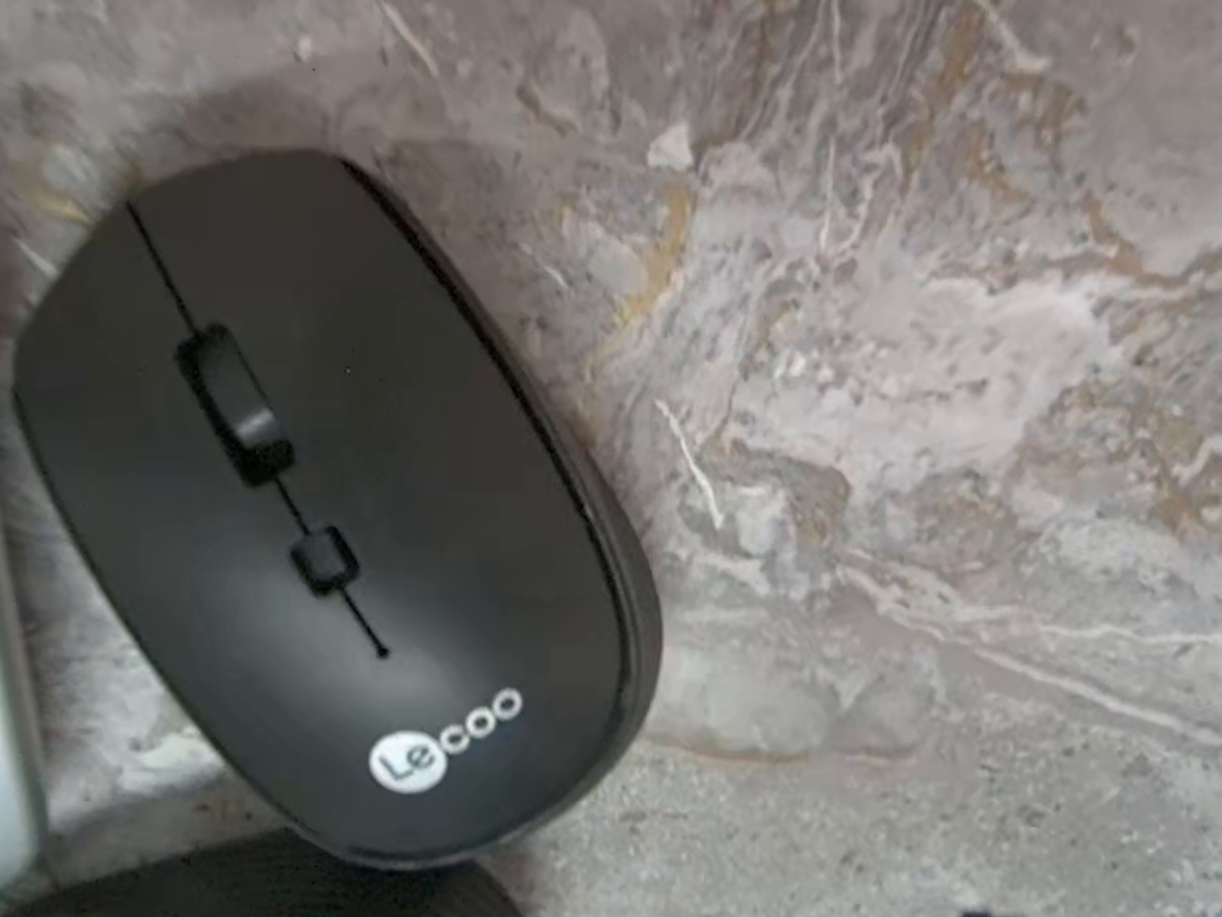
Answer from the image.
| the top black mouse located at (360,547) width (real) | 6 centimeters |
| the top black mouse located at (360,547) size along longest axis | 9 centimeters |
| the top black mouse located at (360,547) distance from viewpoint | 13 centimeters |
